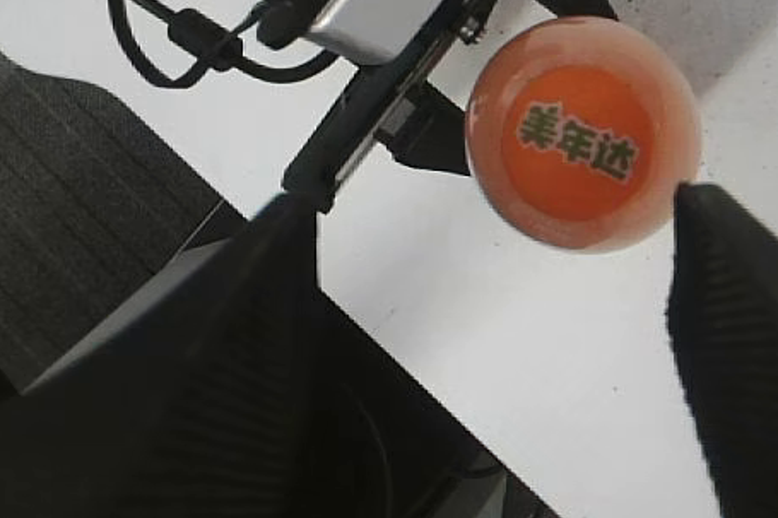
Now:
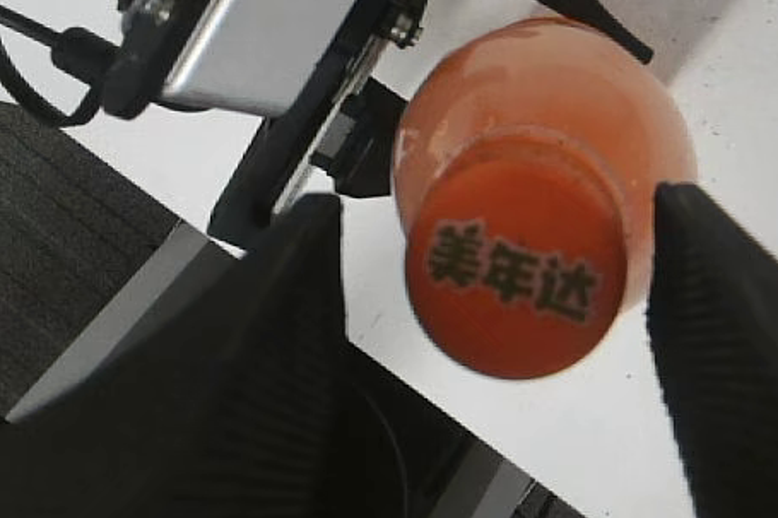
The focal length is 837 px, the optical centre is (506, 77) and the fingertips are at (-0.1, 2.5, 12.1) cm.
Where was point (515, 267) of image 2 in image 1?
[580, 137]
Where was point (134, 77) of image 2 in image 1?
[288, 17]
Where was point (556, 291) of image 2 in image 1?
[606, 157]
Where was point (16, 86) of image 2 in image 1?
[134, 52]
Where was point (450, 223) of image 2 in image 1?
[538, 104]
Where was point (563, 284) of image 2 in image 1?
[611, 152]
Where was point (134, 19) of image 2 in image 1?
out of view
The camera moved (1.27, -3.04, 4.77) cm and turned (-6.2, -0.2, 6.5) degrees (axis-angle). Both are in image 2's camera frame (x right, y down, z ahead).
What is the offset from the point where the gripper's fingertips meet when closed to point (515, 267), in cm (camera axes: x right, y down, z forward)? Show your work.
Match in image 1: (580, 137)
Lens distortion: small
Corrected for the turn = (580, 137) rotated by (6.2, 0.2, -6.5) degrees = (584, 38)
Shift in y = 38 - 267 = -229 px
Pixels from centre = 38 - 77 = -39 px
Depth = (focal length × move down - pixels from centre × move ahead) / shift = (837 × (-3.04) - (-39) × 4.77) / (-229) = (-2544.48 - (-186.03)) / (-229) = -2358.45 / (-229) = 10.3 cm
Right of the camera = (x - centre x) × depth / focal length = (515 - 506) × 10.3 / 837 = 0.1 cm
Down from the camera = (y - centre y) × depth / focal length = (267 - 77) × 10.3 / 837 = 2.3 cm
From the fingertips = (right, down, depth) - fingertips = (0.1, 2.3, 10.3) - (-0.1, 2.5, 12.1) = (0.2, -0.2, -1.8) cm
Between the fingers? yes
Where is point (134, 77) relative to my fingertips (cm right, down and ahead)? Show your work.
Match in image 1: (288, 17)
Lens distortion: small
Corrected for the turn = (288, 17) rotated by (6.2, 0.2, -6.5) degrees = (278, -49)
Shift in x = 278 - 134 = 144 px
Pixels from centre = 278 - 506 = -228 px
Depth = (focal length × move right - pixels from centre × move ahead) / shift = (837 × 1.27 - (-228) × 4.77) / 144 = (1062.99 - (-1087.56)) / 144 = 2150.55 / 144 = 14.9 cm
Right of the camera = (x - centre x) × depth / focal length = (134 - 506) × 14.9 / 837 = -6.6 cm
Down from the camera = (y - centre y) × depth / focal length = (77 - 77) × 14.9 / 837 = 0.0 cm
From the fingertips = (right, down, depth) - fingertips = (-6.6, 0.0, 14.9) - (-0.1, 2.5, 12.1) = (-6.5, -2.5, 2.8) cm
Between the fingers? no
